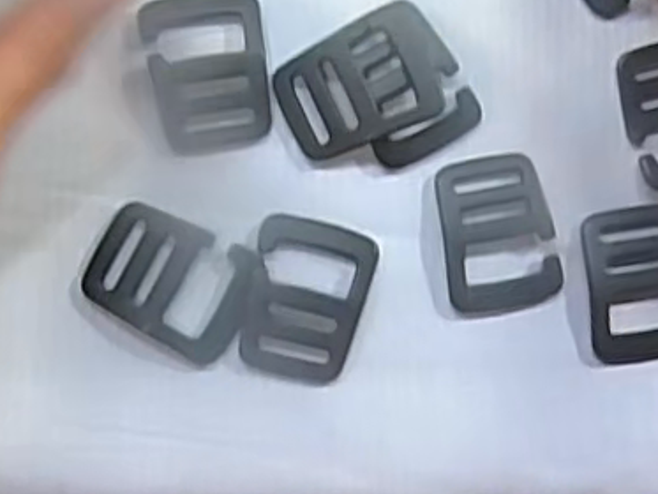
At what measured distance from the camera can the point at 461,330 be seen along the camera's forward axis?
0.912 feet

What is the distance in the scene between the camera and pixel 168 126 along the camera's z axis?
10.65 inches

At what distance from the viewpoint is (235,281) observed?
0.886ft

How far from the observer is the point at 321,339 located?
271mm

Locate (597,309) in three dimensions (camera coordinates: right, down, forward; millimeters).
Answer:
(77, 18, 277)

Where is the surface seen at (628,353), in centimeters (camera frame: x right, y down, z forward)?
(8.6, 3.1, 27.9)

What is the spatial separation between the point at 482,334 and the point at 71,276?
114 mm

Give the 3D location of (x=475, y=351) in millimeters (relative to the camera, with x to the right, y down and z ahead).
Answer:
(42, 30, 278)

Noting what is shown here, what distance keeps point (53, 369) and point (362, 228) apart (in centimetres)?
9.1

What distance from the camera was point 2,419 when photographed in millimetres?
265

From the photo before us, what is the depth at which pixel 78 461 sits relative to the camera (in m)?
0.27

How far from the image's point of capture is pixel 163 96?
270 mm

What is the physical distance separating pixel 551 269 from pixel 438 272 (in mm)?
33

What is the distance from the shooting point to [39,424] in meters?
0.27

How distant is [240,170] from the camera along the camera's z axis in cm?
27.3

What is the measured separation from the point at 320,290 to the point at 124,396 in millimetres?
60

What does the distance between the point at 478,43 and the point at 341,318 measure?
8.9 centimetres

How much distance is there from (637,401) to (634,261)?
1.58 inches
